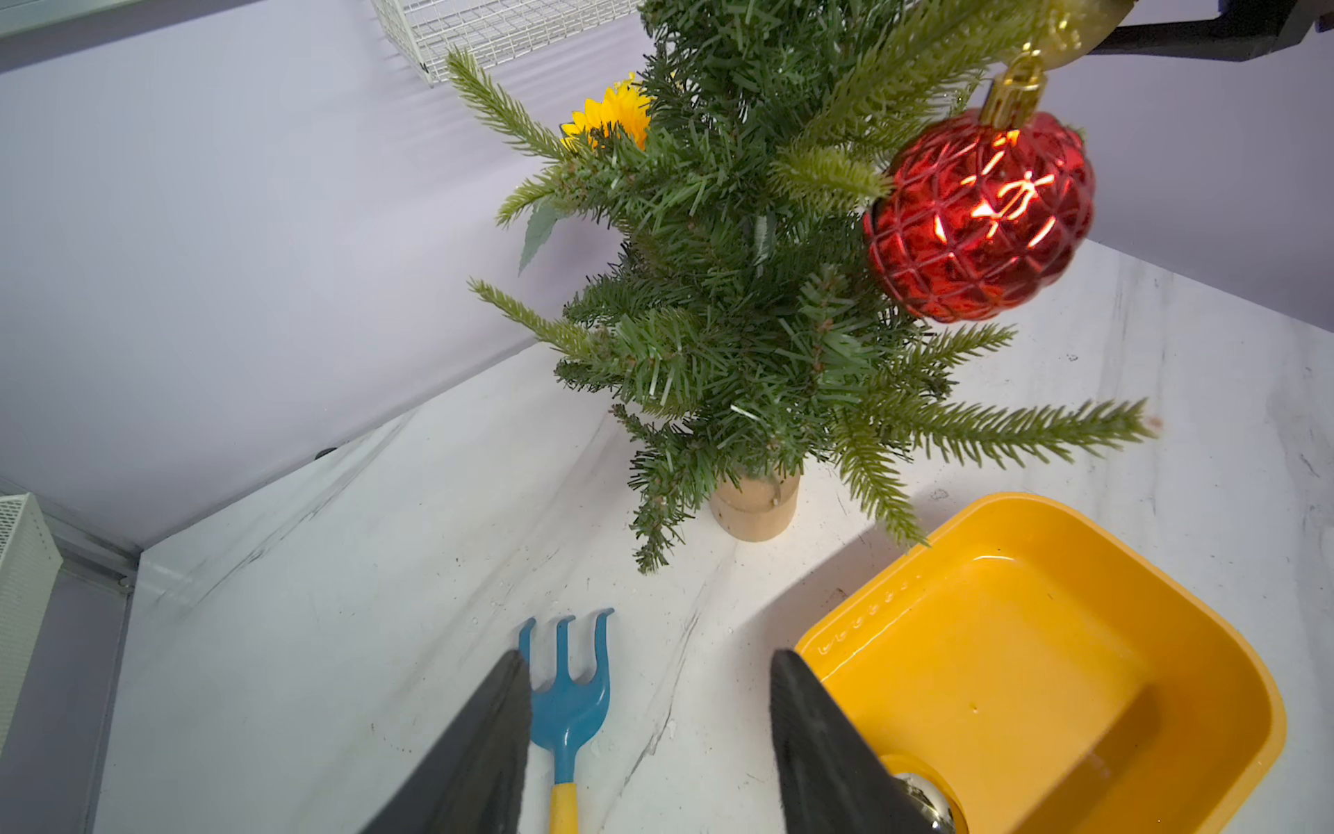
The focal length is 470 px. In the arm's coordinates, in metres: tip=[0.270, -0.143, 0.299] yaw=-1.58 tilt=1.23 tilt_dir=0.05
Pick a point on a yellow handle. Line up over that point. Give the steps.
Yellow handle: at (563, 794)
Where the gripper would land: (726, 817)
Gap right in the image ≈ -0.102 m
Gap up in the image ≈ 0.010 m
Image right, in the arm's axes = (cos(yaw), sin(yaw)) = (cos(-1.58), sin(-1.58)) = (-0.009, -1.000)
Image up, in the arm's axes = (-sin(yaw), cos(yaw)) = (1.000, -0.009)
Move = gap right × image right + gap up × image up = -0.102 × (-0.009, -1.000) + 0.010 × (1.000, -0.009) = (0.011, 0.102) m
Goal = tip + move = (0.270, -0.143) + (0.011, 0.102) = (0.281, -0.041) m
Distance to move = √(0.011² + 0.102²) = 0.103 m
Lined up before the move (within 0.02 m)? 0.103 ≥ 0.02, so no
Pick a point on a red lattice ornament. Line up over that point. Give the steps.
Red lattice ornament: at (980, 227)
Where the gripper would land: (726, 817)
Gap right in the image ≈ 0.089 m
Gap up in the image ≈ 0.086 m
Image right, in the arm's axes = (cos(yaw), sin(yaw)) = (cos(-1.58), sin(-1.58)) = (-0.009, -1.000)
Image up, in the arm's axes = (-sin(yaw), cos(yaw)) = (1.000, -0.009)
Move = gap right × image right + gap up × image up = 0.089 × (-0.009, -1.000) + 0.086 × (1.000, -0.009) = (0.085, -0.090) m
Goal = tip + move = (0.270, -0.143) + (0.085, -0.090) = (0.355, -0.233) m
Distance to move = √(0.085² + (-0.090)²) = 0.124 m
Lined up before the move (within 0.02 m)? 0.124 ≥ 0.02, so no
